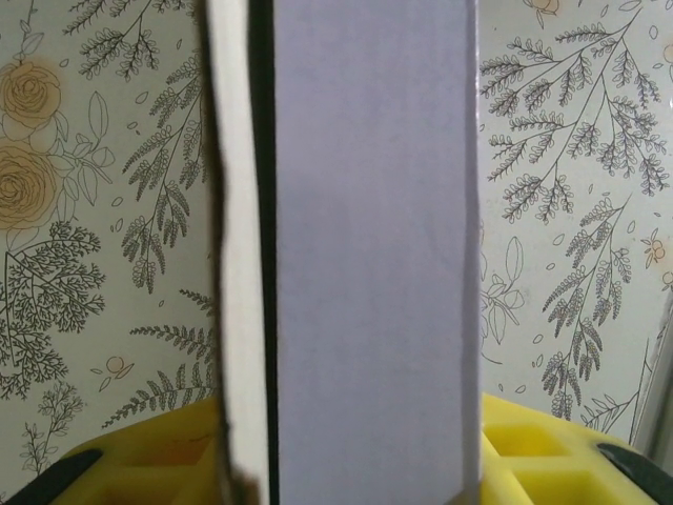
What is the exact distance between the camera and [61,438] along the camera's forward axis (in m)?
0.179

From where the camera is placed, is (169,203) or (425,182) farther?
(169,203)

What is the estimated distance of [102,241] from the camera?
7.10 inches

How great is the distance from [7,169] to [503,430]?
0.708 ft

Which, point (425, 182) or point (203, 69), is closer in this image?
point (425, 182)

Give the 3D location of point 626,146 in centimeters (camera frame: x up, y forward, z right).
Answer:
(5.1, 19.5, 13.8)

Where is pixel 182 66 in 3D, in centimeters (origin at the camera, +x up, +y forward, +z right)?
(8.4, 18.3, -7.1)

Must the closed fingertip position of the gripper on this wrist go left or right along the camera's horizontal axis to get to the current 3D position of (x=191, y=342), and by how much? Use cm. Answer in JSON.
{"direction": "left", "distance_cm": 6.8}

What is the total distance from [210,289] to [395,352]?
0.475 ft

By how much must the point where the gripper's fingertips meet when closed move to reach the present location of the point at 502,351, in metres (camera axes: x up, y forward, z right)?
(-0.012, 0.097, 0.074)

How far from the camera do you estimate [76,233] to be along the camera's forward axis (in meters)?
0.180

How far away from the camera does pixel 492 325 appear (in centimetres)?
19.0

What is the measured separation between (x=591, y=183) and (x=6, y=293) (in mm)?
272

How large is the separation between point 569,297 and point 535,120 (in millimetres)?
85

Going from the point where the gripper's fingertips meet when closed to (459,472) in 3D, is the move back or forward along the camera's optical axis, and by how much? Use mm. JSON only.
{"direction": "back", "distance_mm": 40}

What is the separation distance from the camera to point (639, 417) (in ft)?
0.637

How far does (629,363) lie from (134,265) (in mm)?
235

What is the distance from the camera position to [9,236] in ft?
0.584

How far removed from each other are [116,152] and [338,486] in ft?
0.586

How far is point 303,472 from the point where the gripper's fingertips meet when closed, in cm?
4.1

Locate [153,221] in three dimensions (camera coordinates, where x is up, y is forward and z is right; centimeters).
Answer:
(1.4, 18.2, -8.3)

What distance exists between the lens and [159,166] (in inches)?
7.17

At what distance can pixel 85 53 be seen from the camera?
0.181 metres

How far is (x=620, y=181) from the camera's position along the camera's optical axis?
0.195 meters

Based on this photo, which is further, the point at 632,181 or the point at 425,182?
the point at 632,181
